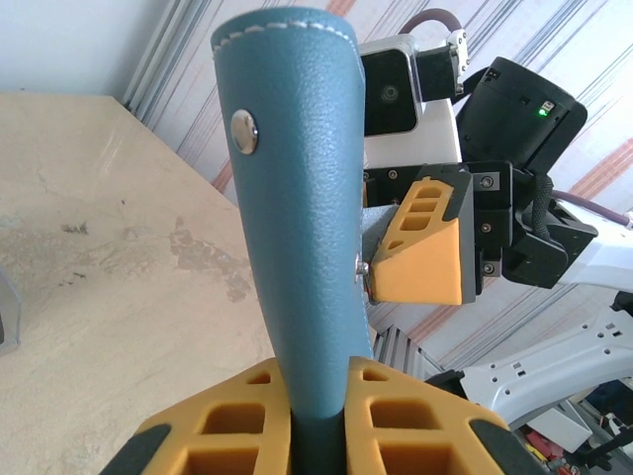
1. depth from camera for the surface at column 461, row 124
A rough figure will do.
about 254 millimeters
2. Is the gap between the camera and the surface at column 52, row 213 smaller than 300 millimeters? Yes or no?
no
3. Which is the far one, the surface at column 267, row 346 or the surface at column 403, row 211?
the surface at column 267, row 346
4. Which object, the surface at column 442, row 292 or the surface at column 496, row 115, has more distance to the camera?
the surface at column 496, row 115
